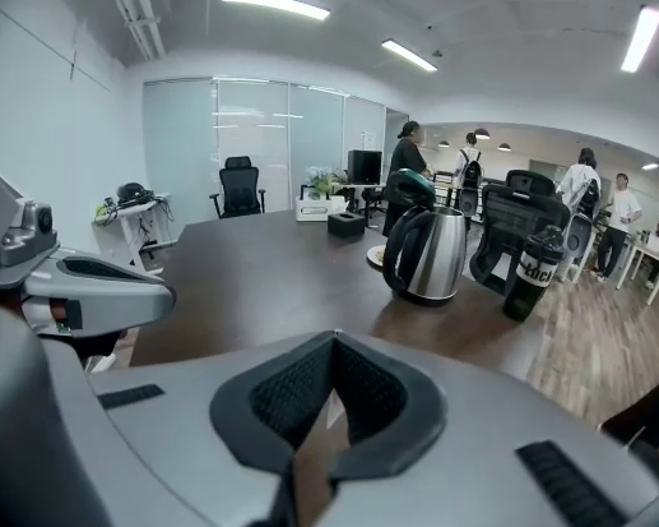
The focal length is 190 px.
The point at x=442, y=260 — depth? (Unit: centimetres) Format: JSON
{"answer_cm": 35.3}

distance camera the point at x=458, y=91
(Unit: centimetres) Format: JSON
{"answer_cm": 251.6}

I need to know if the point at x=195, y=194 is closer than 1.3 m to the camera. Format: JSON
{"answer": false}

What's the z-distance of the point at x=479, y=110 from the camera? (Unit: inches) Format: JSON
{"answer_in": 94.4}

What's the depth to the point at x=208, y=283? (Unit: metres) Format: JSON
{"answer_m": 0.467}

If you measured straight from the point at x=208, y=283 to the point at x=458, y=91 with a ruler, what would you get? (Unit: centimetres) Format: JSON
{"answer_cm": 502.2}

